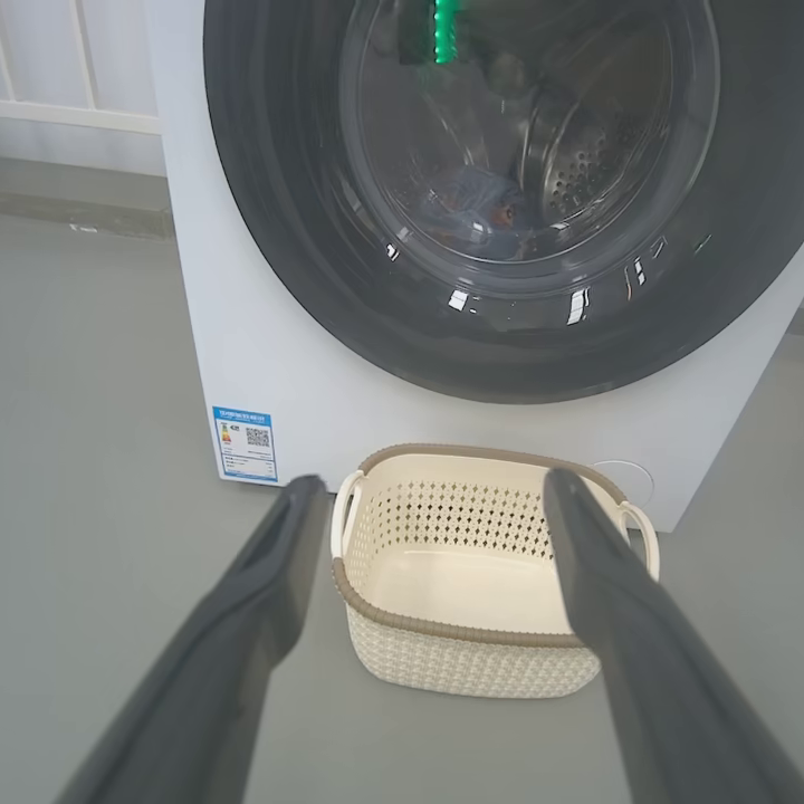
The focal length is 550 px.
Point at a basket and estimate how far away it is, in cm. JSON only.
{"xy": [463, 664], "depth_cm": 44.4}
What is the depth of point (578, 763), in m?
0.465
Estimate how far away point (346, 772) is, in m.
0.439
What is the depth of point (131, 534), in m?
0.604
